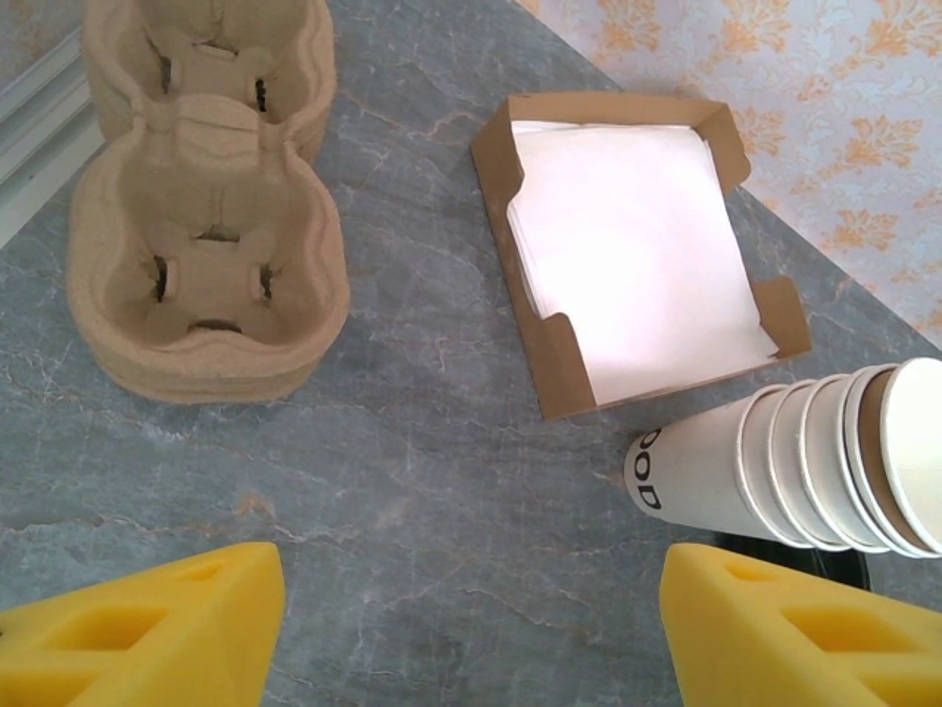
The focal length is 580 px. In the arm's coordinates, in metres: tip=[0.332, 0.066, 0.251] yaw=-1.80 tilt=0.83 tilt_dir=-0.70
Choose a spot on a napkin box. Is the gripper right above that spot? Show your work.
Napkin box: at (633, 251)
Going straight down, the gripper lands at: (274, 534)
Error right in the picture ≈ 0.227 m
Error up in the picture ≈ 0.189 m
Picture right, in the arm's axes = (cos(yaw), sin(yaw)) = (cos(-1.80), sin(-1.80)) = (-0.227, -0.974)
Picture up, in the arm's axes = (-sin(yaw), cos(yaw)) = (0.974, -0.227)
Move = error right × picture right + error up × picture up = 0.227 × (-0.227, -0.974) + 0.189 × (0.974, -0.227) = (0.133, -0.264) m
Target = tip + move = (0.332, 0.066) + (0.133, -0.264) = (0.465, -0.198) m
Length of the move = √(0.133² + (-0.264)²) = 0.296 m
Lined up (within 0.02 m)? 0.296 ≥ 0.02, so no
